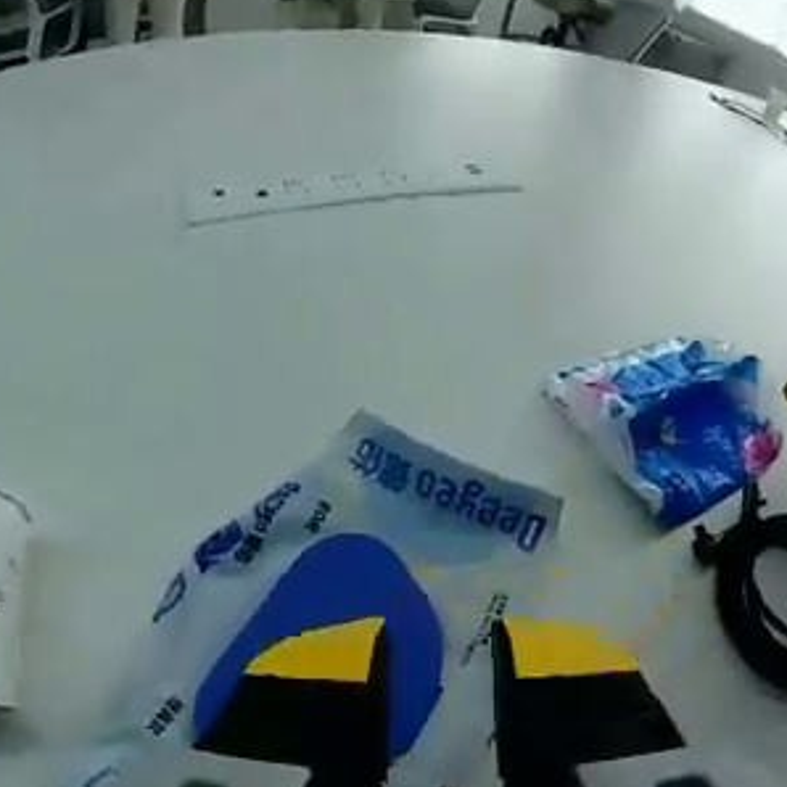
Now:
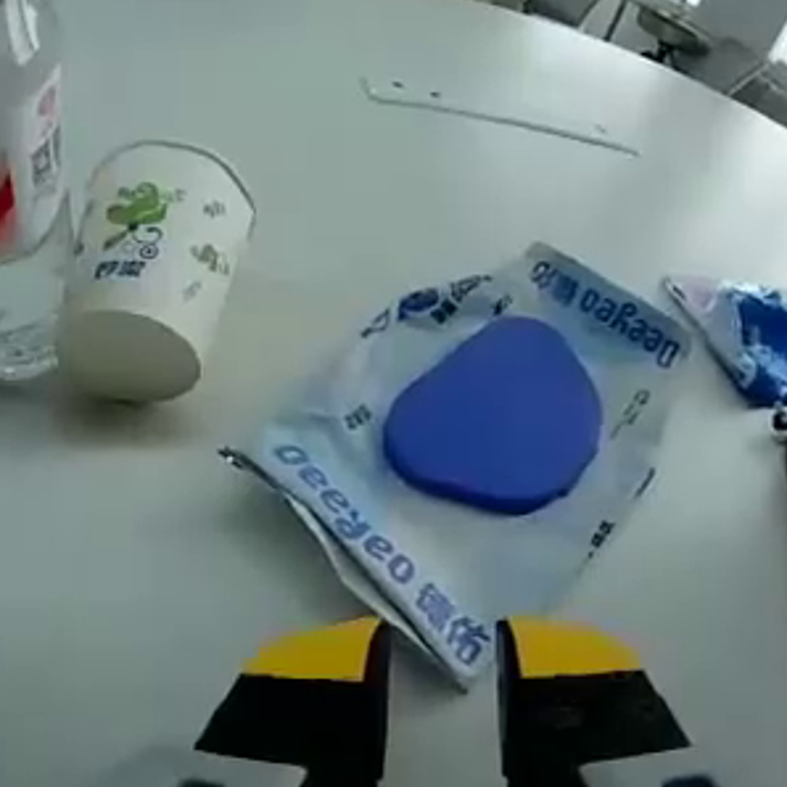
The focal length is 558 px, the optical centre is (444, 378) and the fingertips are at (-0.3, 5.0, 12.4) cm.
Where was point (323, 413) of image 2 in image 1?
[126, 726]
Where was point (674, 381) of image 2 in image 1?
[546, 559]
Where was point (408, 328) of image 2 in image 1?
[213, 580]
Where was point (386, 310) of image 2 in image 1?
[179, 575]
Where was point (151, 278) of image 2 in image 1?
out of view
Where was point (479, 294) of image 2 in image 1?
[288, 512]
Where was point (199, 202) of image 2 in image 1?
out of view
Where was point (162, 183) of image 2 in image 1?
out of view
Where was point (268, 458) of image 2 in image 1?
out of view
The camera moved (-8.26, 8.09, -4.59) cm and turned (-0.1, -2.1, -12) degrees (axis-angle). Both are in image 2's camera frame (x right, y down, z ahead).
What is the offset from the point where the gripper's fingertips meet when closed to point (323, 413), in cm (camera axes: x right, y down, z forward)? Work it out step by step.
In image 1: (126, 726)
Lens distortion: too large to triangulate
Estimated depth ≈ 19.0 cm
Right of the camera = (x - centre x) × depth / focal length = (323 - 444) × 19.0 / 558 = -4.1 cm
Down from the camera = (y - centre y) × depth / focal length = (413 - 378) × 19.0 / 558 = 1.2 cm
From the fingertips = (right, down, depth) - fingertips = (-4.1, 1.2, 19.0) - (-0.3, 5.0, 12.4) = (-3.8, -3.8, 6.6) cm
Between the fingers? no
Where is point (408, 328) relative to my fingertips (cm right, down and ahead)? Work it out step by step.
In image 1: (213, 580)
Lens distortion: too large to triangulate
Estimated depth ≈ 23.6 cm
Right of the camera = (x - centre x) × depth / focal length = (408 - 444) × 23.6 / 558 = -1.5 cm
Down from the camera = (y - centre y) × depth / focal length = (328 - 378) × 23.6 / 558 = -2.1 cm
From the fingertips = (right, down, depth) - fingertips = (-1.5, -2.1, 23.6) - (-0.3, 5.0, 12.4) = (-1.2, -7.1, 11.2) cm
Between the fingers? no
